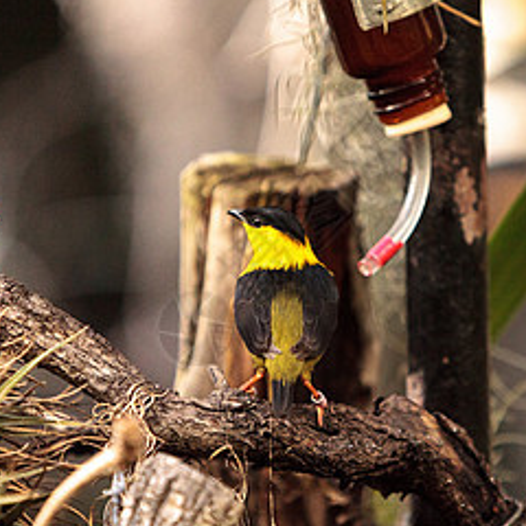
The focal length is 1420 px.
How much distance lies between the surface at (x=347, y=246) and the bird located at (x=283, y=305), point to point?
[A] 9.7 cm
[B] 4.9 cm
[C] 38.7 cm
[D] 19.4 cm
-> D
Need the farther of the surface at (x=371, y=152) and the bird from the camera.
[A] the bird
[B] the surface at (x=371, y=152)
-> B
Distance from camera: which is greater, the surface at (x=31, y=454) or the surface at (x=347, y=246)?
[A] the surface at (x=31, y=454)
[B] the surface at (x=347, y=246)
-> B
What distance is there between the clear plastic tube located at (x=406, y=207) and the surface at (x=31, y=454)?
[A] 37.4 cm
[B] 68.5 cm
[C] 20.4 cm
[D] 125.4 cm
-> C
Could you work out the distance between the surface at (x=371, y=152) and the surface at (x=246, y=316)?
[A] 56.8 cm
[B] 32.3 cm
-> B
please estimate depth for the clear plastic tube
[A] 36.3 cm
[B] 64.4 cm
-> B
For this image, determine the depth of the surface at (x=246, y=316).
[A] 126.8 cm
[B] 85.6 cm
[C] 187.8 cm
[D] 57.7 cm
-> D
